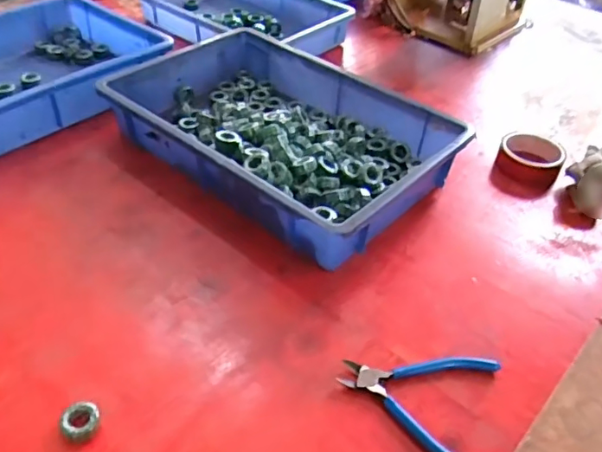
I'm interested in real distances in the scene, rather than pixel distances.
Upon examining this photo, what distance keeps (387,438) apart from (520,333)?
0.617 feet

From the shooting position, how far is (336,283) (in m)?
0.60

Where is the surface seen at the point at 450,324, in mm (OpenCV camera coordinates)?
(155, 102, 575)

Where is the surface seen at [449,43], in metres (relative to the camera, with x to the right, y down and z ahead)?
(0.295, -0.362, 1.097)

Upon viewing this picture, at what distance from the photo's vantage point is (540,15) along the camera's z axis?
117.6 centimetres

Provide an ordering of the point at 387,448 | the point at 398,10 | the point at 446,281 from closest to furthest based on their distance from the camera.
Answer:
the point at 387,448, the point at 446,281, the point at 398,10

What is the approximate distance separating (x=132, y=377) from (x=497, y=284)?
0.40 metres

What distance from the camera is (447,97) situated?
95.1 cm

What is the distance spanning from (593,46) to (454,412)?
0.98 metres

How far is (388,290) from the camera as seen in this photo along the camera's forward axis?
0.60 meters

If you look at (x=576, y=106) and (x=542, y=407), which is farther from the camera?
(x=576, y=106)

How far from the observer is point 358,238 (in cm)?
60.8

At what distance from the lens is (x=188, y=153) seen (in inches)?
26.67

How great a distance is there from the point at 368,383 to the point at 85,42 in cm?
80.1

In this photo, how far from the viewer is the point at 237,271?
0.61m

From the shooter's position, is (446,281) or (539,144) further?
(539,144)

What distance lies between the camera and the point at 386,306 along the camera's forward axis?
1.920 feet

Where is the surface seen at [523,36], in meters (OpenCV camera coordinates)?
(0.469, -0.398, 1.162)

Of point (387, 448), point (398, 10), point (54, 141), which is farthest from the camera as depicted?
point (398, 10)

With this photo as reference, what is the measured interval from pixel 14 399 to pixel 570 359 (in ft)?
1.69

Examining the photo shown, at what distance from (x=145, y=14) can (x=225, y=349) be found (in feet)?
2.55

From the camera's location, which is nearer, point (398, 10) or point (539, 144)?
point (539, 144)

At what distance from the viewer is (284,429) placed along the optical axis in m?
0.48
